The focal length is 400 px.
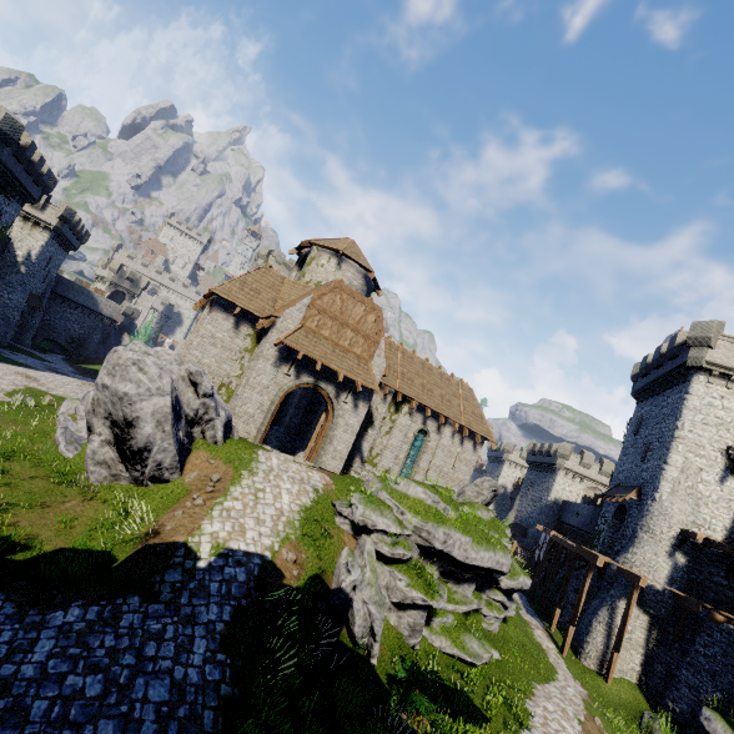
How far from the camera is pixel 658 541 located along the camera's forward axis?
81.1 ft

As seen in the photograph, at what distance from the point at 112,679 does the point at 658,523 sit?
29084 mm

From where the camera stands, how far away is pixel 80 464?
15664 millimetres

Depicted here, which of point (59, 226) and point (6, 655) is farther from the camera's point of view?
point (59, 226)

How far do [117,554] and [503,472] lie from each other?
227 feet

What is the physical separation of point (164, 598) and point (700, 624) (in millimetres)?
26811

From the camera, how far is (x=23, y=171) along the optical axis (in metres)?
31.5

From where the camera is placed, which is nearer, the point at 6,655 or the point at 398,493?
the point at 6,655

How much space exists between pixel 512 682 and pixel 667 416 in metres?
22.2

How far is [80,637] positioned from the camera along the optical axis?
7524 millimetres

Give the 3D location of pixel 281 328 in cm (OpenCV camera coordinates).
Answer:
(-419, -183, 1926)

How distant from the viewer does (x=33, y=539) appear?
35.0ft

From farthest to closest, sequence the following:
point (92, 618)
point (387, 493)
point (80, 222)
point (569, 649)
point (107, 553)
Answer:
point (80, 222) > point (569, 649) > point (387, 493) > point (107, 553) > point (92, 618)

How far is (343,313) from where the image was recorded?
68.5 ft

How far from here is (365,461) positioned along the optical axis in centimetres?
2518

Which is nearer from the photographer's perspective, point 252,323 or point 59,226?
point 252,323

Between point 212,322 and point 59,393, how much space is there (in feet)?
60.2

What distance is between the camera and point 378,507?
15.6 m

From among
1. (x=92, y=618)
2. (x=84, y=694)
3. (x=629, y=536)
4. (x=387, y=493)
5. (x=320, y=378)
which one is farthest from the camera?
(x=629, y=536)

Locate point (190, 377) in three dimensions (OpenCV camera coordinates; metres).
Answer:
(-7.08, 0.43, 15.72)

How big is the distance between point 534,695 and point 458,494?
1201 centimetres

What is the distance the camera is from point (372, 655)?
12.3 meters

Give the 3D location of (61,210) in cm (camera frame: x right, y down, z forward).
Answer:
(-3450, -1764, 4418)
